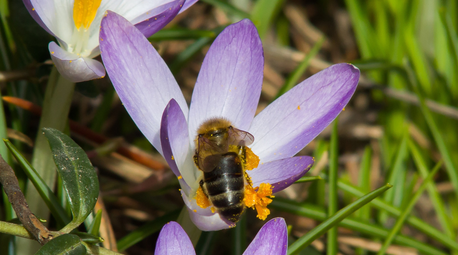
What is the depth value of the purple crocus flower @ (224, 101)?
about 9 cm
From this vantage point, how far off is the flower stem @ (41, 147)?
about 8 cm
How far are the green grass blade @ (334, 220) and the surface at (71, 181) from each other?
about 4 cm
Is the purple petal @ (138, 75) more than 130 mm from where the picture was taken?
no
